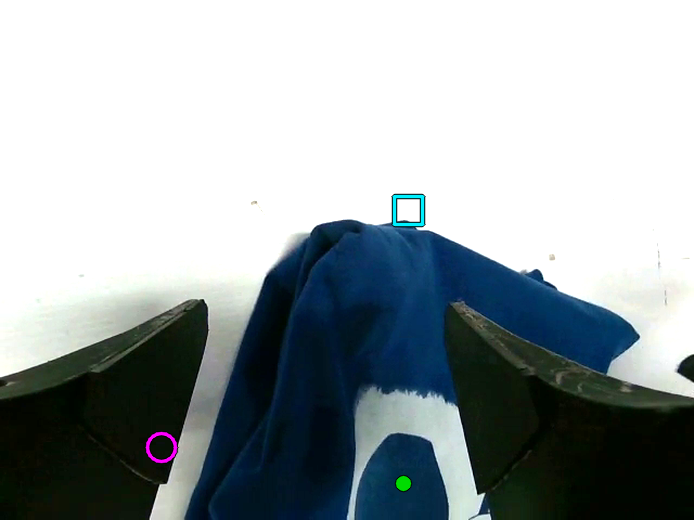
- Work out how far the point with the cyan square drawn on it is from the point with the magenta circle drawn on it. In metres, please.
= 0.183
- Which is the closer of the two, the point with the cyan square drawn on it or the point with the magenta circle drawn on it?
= point with the magenta circle drawn on it
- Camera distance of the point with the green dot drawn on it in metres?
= 0.206
